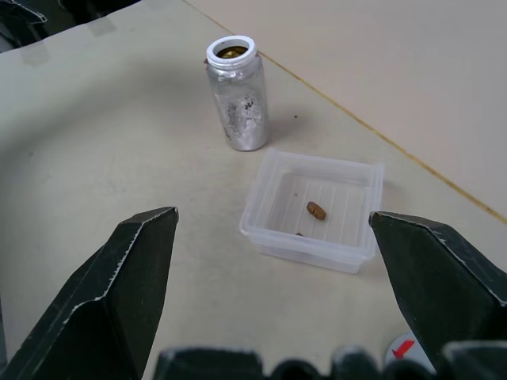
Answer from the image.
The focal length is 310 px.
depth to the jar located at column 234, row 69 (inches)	11
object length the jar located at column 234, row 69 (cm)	11
